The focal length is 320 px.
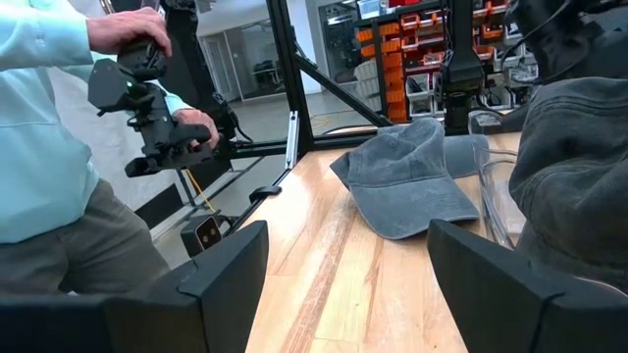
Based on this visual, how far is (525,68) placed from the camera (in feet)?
6.80

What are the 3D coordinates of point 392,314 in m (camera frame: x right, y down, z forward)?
(0.072, 0.127, 0.296)

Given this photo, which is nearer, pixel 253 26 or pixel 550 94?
pixel 550 94

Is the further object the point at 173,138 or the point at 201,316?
the point at 173,138

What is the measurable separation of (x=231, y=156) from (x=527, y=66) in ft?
6.86

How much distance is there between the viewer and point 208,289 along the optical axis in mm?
62

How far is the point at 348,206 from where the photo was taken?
51.0 centimetres

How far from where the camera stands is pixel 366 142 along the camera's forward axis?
1.578ft

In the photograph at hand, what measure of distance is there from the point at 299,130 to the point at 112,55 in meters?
0.43

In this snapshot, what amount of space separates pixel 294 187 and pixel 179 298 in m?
0.57

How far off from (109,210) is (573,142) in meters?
0.70

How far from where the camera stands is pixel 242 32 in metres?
4.51

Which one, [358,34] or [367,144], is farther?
[358,34]

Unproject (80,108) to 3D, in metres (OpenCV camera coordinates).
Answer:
(-1.540, -0.462, 2.060)

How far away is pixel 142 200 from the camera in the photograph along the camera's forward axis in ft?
8.38

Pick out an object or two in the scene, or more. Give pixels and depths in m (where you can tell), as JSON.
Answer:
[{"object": "person", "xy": [59, 147]}, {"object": "control handle", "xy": [148, 118], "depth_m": 0.466}]

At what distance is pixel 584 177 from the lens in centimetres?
18.2

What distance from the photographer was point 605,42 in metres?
0.30
